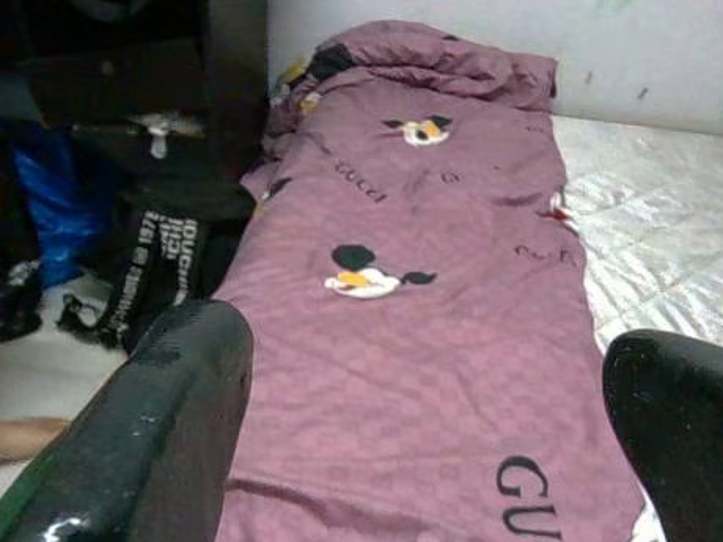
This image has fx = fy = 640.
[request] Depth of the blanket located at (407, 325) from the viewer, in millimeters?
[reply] 674
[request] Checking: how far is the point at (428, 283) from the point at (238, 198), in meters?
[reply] 0.503
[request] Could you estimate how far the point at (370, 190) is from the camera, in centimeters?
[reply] 93.3
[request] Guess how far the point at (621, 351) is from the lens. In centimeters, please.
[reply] 9.7
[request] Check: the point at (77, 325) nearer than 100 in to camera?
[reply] yes
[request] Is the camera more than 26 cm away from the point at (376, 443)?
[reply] yes
